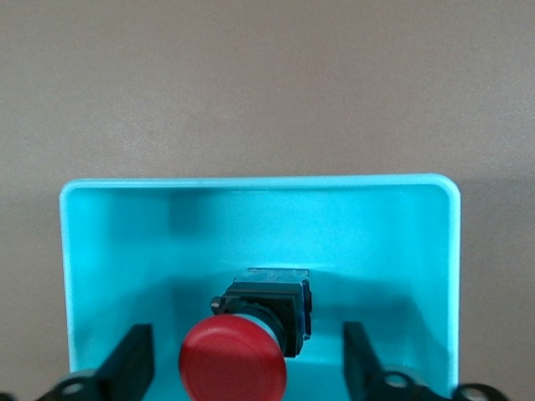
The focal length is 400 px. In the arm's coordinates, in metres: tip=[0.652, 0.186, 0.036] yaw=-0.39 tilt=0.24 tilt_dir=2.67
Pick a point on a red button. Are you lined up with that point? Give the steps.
Red button: at (232, 370)
Going straight down, the gripper lands at: (249, 337)
Gap right in the picture ≈ 0.006 m, after correcting for the viewing angle (in raw pixels, the point is left of the landing spot)
Gap up in the picture ≈ 0.005 m, after correcting for the viewing angle (in raw pixels, the point is below the landing spot)
Picture right, in the arm's axes = (cos(yaw), sin(yaw)) = (cos(-0.39), sin(-0.39)) = (0.925, -0.380)
Picture up, in the arm's axes = (-sin(yaw), cos(yaw)) = (0.380, 0.925)
Move = gap right · picture right + gap up · picture up = 0.006 · (0.925, -0.380) + 0.005 · (0.380, 0.925) = (0.007, 0.002) m
New position = tip + move = (0.652, 0.186) + (0.007, 0.002) = (0.659, 0.188) m
Length of the move = √(0.007² + 0.002²) = 0.007 m
Lined up (within 0.02 m)? 0.007 < 0.02, so yes
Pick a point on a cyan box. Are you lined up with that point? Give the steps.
Cyan box: at (251, 185)
Going straight down, the gripper lands at: (249, 337)
Gap right in the picture ≈ 0.010 m
Gap up in the picture ≈ 0.065 m
Picture right, in the arm's axes = (cos(yaw), sin(yaw)) = (cos(-0.39), sin(-0.39)) = (0.925, -0.380)
Picture up, in the arm's axes = (-sin(yaw), cos(yaw)) = (0.380, 0.925)
Move = gap right · picture right + gap up · picture up = 0.010 · (0.925, -0.380) + 0.065 · (0.380, 0.925) = (0.034, 0.056) m
New position = tip + move = (0.652, 0.186) + (0.034, 0.056) = (0.686, 0.242) m
Length of the move = √(0.034² + 0.056²) = 0.066 m
Lined up (within 0.02 m)? 0.066 ≥ 0.02, so no
